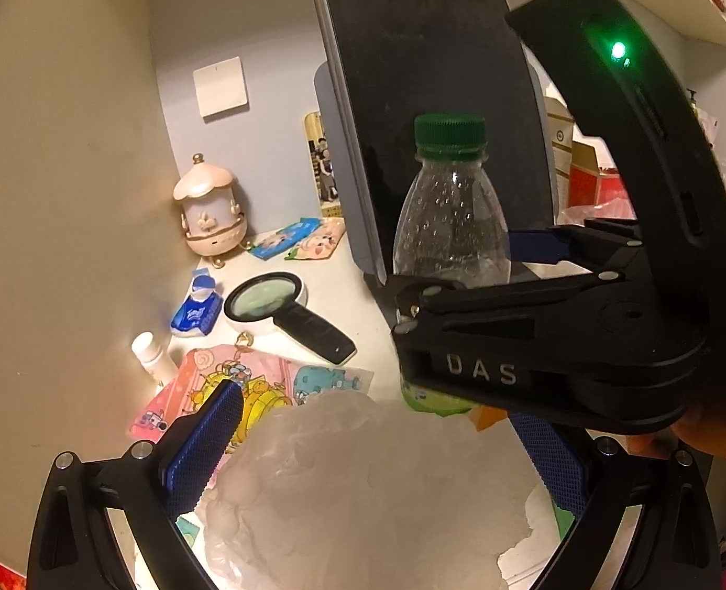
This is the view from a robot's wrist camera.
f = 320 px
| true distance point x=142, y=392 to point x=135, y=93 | 0.407 meters |
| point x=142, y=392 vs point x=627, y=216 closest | point x=142, y=392 |
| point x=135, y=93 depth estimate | 0.311 meters |
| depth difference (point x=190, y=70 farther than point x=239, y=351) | 0.074 meters |
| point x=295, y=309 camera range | 0.349 meters |
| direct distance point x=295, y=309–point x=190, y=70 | 0.445 meters |
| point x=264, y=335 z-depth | 0.348 meters |
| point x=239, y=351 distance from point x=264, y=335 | 0.044 meters |
